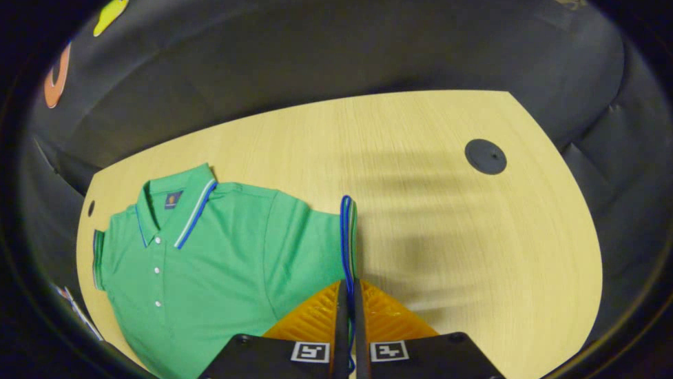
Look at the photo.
Could you estimate how far the point at (457, 55) is from the camera? Reply in plain English.
Estimated at 8.8 inches.

In this picture, how far from the camera is the point at (333, 233)? Reply in plain English.
That's 7.7 inches.

how much deeper in the frame is the point at (209, 104) than the point at (441, 231)
Reply in plain English.
Roughly 4.1 inches.

distance camera the point at (393, 218)
Reply in plain English.
It's 7.6 inches away.

camera-to-point at (358, 123) minus camera-to-point at (212, 329)? Reply in plain English.
Depth difference is 4.8 inches.

